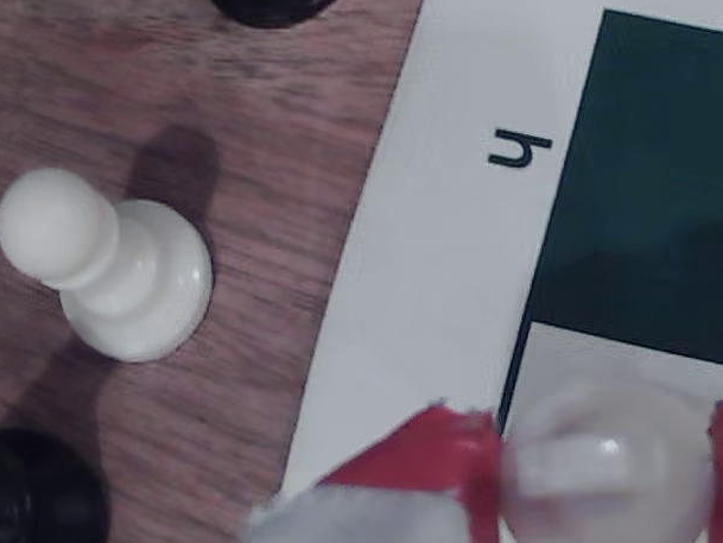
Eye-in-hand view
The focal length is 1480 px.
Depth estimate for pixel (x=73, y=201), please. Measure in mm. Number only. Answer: 147
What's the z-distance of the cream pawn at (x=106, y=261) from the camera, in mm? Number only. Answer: 153
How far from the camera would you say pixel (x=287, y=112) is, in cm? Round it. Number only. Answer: 17
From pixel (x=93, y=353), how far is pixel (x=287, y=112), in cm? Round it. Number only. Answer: 4
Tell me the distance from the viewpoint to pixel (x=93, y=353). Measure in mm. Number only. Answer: 173
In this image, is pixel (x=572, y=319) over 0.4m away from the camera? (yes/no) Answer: no
